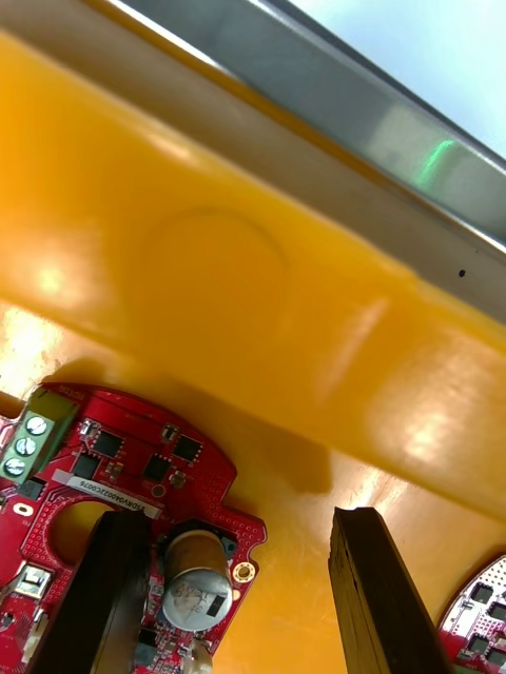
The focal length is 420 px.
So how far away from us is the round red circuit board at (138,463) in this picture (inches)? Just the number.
4.1
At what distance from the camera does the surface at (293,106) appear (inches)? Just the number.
3.5
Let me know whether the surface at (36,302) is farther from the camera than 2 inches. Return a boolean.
true
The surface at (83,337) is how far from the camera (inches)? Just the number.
3.8
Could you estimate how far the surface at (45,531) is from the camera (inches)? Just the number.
4.1
